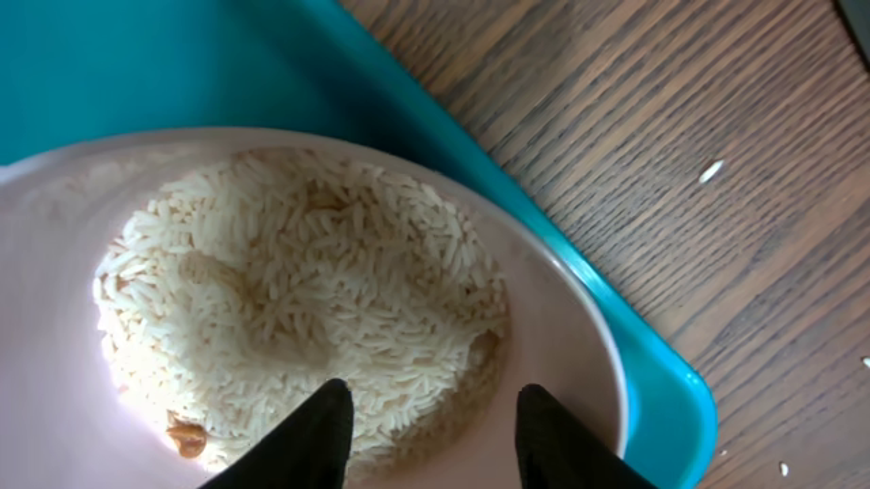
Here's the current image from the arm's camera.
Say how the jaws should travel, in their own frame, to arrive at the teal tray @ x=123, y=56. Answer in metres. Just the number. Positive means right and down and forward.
(-0.061, -0.068, +0.024)
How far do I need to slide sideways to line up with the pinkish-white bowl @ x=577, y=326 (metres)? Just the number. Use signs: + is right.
+0.031
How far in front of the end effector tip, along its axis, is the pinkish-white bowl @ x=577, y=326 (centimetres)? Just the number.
0.6
